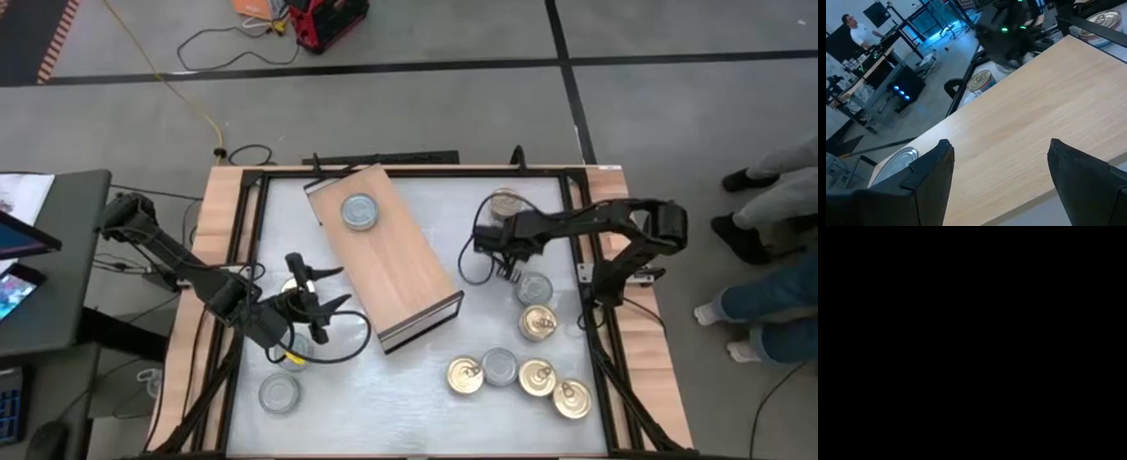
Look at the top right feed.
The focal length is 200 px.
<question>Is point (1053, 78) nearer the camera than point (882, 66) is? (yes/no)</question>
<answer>yes</answer>
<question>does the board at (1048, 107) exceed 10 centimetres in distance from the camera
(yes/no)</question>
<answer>yes</answer>
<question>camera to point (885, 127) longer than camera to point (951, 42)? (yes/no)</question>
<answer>no</answer>
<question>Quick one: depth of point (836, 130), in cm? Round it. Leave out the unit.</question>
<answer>367</answer>
